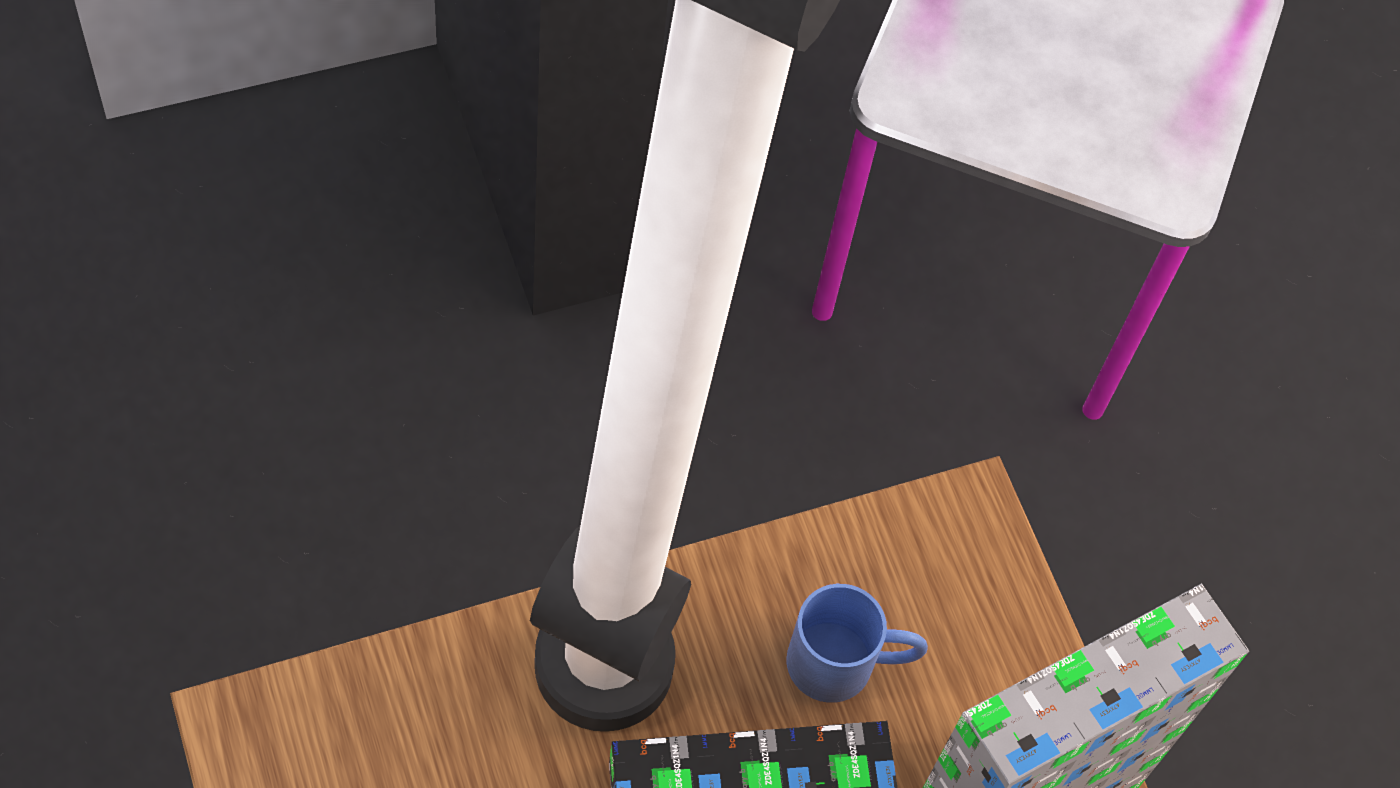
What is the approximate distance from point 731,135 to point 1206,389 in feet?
6.326

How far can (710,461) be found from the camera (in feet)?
9.349

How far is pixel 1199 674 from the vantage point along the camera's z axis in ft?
4.761

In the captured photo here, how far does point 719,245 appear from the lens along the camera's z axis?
4.029ft

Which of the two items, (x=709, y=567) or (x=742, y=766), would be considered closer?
(x=742, y=766)

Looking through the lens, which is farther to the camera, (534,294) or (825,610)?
(534,294)

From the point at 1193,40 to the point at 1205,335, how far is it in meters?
0.498

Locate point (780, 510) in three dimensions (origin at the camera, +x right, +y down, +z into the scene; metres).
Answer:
(0.102, 0.148, 2.825)

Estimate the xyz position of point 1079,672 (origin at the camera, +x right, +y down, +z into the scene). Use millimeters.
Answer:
(247, 181, 1445)

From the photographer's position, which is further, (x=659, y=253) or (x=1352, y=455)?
(x=1352, y=455)

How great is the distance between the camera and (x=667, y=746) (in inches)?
65.02

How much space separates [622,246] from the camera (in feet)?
9.337

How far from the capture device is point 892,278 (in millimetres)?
3000

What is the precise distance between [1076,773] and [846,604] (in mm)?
276

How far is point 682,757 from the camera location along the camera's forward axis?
5.408 feet

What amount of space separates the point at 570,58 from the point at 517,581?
26.72 inches

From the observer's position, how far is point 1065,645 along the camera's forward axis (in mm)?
1773
